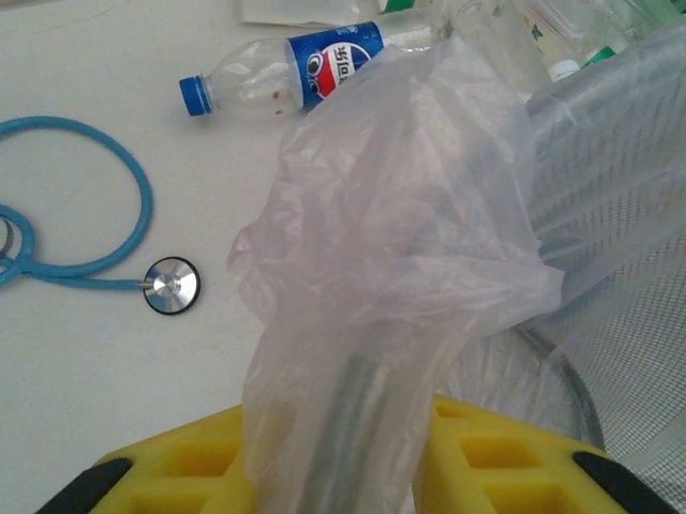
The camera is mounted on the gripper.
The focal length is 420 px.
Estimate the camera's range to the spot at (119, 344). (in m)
0.318 metres
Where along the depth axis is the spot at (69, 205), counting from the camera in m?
0.342 metres
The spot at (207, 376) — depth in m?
0.319 metres
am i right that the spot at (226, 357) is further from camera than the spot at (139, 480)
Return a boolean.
true
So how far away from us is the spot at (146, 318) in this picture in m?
0.325 metres
